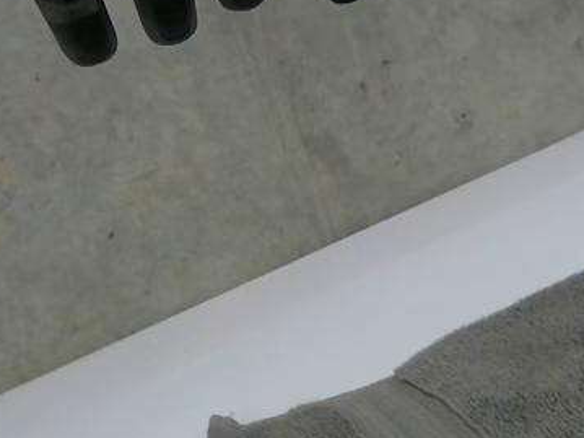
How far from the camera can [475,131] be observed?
0.77 m

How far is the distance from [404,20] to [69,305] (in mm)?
472

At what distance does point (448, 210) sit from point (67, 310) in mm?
398

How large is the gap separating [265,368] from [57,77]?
36.3 centimetres

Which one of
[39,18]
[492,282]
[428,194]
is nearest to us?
[492,282]

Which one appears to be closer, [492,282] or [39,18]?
[492,282]

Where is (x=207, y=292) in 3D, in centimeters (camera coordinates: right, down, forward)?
(-8.7, 7.8, 68.5)

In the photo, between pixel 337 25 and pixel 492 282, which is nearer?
pixel 492 282

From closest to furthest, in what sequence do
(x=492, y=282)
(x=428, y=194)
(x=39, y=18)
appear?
(x=492, y=282) → (x=39, y=18) → (x=428, y=194)

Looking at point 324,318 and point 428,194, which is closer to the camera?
point 324,318

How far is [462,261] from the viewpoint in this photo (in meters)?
0.50

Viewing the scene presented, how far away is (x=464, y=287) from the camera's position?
1.478ft

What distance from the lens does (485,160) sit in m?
0.77

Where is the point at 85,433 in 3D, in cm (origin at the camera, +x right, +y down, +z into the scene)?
(-13.9, 14.7, 44.7)

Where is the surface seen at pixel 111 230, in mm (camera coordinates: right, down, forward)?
(-176, 12, 655)

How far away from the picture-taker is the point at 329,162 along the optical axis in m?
0.71

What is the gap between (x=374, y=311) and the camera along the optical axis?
46.8 centimetres

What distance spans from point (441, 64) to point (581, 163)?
201 millimetres

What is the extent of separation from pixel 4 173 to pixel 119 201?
0.339 feet

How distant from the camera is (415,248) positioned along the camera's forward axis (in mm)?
584

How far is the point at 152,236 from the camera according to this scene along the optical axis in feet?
2.19

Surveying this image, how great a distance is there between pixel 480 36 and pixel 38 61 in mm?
486

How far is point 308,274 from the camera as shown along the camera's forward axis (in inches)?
24.92
